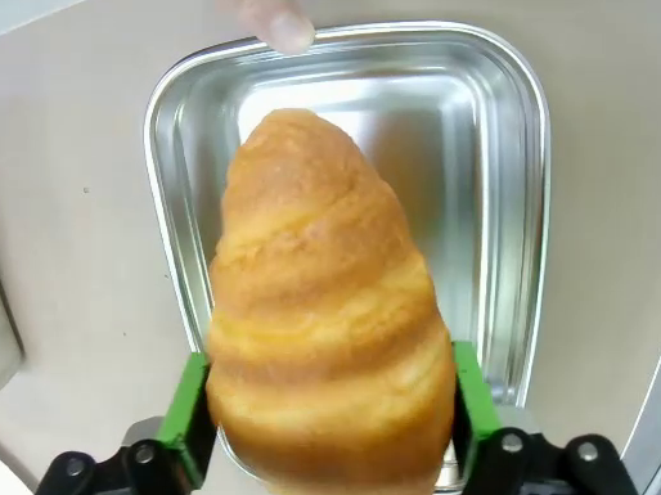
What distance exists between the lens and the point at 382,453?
9.8cm

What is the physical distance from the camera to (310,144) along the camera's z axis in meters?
0.097

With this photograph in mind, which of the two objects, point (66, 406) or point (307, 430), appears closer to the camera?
point (307, 430)

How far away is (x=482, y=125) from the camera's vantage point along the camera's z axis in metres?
0.175

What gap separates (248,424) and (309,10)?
0.512 feet

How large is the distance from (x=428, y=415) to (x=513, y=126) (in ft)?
0.338

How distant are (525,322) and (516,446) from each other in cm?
6.6

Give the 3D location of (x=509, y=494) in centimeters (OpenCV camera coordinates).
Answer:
(3.6, 4.8, 7.8)

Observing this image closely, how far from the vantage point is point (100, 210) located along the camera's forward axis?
218mm

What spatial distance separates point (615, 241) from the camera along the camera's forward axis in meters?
0.187

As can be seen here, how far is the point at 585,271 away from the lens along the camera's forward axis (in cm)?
19.4

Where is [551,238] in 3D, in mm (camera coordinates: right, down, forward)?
(99, -5, 192)

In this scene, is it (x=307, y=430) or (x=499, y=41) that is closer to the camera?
(x=307, y=430)

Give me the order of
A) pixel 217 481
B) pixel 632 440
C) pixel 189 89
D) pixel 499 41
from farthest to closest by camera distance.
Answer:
pixel 632 440 → pixel 217 481 → pixel 189 89 → pixel 499 41

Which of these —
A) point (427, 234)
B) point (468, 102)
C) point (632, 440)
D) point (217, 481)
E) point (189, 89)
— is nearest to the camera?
point (189, 89)

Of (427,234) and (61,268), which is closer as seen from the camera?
(427,234)

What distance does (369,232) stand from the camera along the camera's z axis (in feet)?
0.324

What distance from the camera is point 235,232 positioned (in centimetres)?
10.3

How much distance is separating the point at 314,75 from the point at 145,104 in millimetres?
78

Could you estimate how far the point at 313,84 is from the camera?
179mm

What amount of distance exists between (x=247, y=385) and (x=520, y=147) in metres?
0.116

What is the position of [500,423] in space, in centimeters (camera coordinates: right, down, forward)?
(4.2, 4.2, 10.2)

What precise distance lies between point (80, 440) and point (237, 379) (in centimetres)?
28.2
